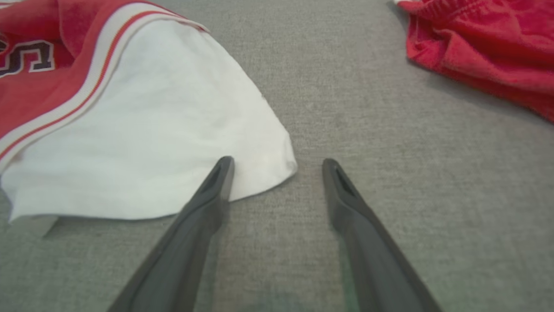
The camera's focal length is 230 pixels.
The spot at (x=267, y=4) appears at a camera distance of 20.1 cm.
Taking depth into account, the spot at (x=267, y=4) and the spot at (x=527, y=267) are 23.9 cm apart.
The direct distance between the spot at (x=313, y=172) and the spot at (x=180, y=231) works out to 5.7 cm.
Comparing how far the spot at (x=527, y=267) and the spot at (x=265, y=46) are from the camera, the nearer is the spot at (x=527, y=267).
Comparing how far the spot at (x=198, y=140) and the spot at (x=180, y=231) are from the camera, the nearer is the spot at (x=180, y=231).
